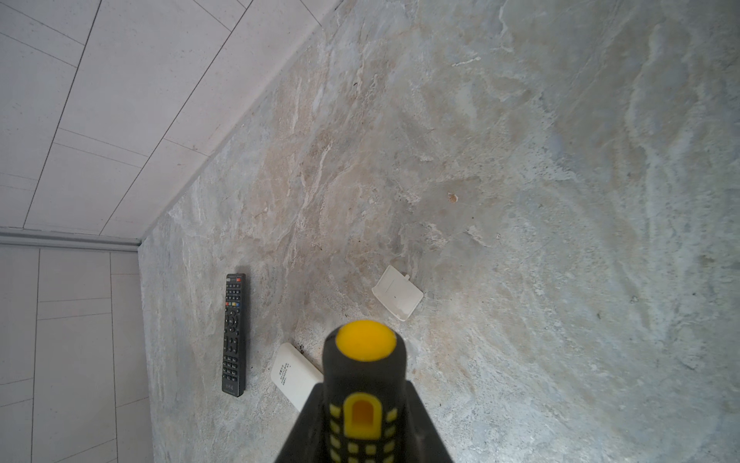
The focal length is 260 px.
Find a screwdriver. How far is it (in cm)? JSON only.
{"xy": [364, 385], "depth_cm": 6.9}
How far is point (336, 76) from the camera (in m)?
0.353
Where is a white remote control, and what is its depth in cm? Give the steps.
Pixel: (294, 374)
Endpoints: (279, 389), (307, 359)
Apparent size = √((307 − 279)² + (389 − 359)²) = 41 px
Actual size ≈ 5.6 cm
Depth = focal length × actual size / apparent size = 260 × 5.6 / 41 = 35.5 cm
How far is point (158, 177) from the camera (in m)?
0.568
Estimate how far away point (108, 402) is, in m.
0.597
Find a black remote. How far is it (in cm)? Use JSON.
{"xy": [234, 335], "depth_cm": 41.0}
